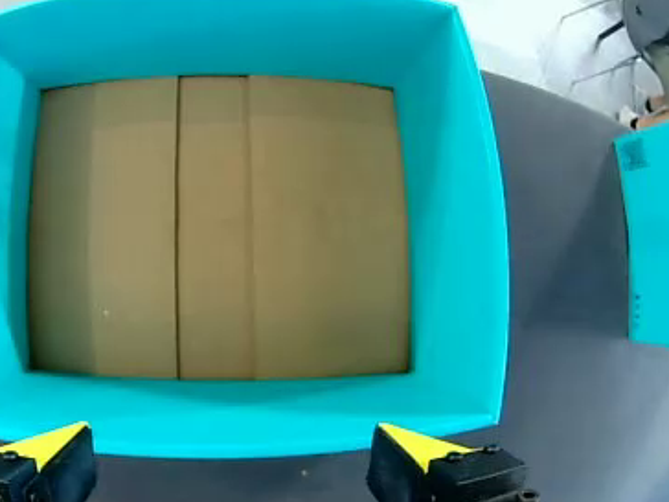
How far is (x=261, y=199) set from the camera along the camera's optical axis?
0.333 meters

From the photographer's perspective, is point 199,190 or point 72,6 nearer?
point 72,6

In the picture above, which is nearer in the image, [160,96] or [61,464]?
[61,464]

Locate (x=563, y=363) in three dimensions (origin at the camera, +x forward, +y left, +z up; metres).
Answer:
(0.423, -0.303, -0.130)

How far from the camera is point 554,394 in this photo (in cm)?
41.7

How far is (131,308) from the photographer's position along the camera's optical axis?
295 millimetres

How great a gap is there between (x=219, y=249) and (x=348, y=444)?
0.195m

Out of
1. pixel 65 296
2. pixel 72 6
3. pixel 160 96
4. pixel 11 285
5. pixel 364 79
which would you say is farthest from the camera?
pixel 364 79

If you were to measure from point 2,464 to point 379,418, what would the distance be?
0.222 meters

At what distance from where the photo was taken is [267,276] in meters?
0.329

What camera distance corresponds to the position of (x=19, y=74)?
9.36 inches

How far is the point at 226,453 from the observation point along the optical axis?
0.602 ft

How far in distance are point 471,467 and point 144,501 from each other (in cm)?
35.5

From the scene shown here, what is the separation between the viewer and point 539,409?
40.9cm

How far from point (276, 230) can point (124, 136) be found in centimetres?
16.4

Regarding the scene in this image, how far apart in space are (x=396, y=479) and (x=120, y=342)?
0.932 ft

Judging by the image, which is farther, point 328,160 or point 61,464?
point 328,160

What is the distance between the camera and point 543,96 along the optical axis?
449mm

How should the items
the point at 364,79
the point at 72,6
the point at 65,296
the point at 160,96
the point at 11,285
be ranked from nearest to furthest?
the point at 72,6 < the point at 11,285 < the point at 65,296 < the point at 160,96 < the point at 364,79

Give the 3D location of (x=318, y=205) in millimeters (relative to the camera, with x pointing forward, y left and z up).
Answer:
(346, 13, 41)

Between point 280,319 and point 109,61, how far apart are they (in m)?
0.277

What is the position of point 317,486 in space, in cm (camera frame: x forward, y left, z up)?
(33.1, 0.6, -22.7)

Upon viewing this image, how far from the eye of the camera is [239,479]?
313mm
